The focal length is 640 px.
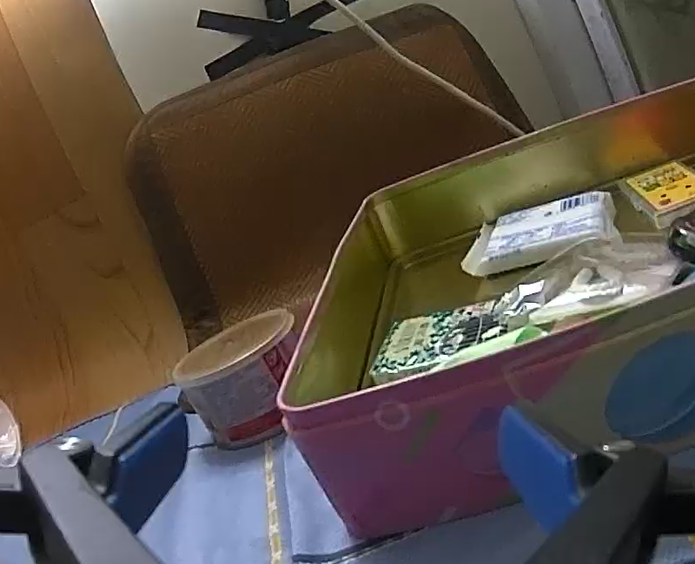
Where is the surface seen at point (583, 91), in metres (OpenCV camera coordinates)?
(0.257, -0.205, 0.651)

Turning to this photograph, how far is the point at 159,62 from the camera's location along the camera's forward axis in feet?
1.941

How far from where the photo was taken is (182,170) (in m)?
0.589

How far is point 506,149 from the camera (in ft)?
1.597

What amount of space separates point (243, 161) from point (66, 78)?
0.200 m

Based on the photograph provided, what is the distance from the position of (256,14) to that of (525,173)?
30.9 centimetres

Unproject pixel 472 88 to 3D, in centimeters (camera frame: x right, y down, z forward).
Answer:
(12.0, -18.4, 59.3)

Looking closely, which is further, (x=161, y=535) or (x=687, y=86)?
(x=687, y=86)

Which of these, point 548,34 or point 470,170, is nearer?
point 470,170

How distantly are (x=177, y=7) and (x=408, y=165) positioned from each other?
0.276 m

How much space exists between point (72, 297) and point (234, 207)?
0.643ft

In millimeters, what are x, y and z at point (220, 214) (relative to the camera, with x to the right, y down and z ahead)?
(-118, -62, 594)

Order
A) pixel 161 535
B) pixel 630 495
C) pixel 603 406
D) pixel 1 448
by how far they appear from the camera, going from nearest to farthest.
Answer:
pixel 630 495 → pixel 603 406 → pixel 161 535 → pixel 1 448

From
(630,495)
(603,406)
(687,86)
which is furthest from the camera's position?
(687,86)

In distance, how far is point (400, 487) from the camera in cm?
24.5

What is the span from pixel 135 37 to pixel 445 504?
1.740 feet

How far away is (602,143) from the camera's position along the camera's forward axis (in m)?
0.472

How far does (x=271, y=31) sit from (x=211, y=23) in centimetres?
6.0

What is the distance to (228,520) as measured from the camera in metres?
0.312

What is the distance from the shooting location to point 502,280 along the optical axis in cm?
43.0

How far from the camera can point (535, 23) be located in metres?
0.641

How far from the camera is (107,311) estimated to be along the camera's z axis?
0.627m

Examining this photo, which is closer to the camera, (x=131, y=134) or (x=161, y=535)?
(x=161, y=535)
